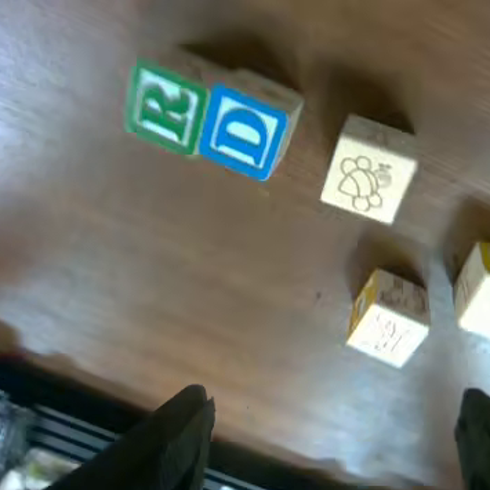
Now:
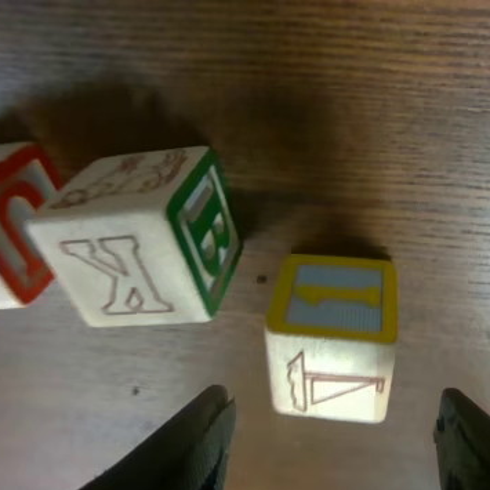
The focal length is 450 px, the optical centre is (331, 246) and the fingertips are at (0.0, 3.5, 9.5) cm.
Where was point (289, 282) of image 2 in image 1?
[485, 251]
